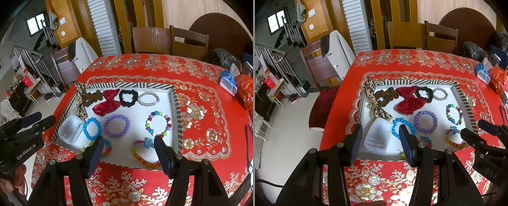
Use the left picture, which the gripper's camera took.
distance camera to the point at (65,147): 23 centimetres.
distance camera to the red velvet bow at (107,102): 27 centimetres.
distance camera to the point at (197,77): 32 centimetres.
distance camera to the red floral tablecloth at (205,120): 21 centimetres.
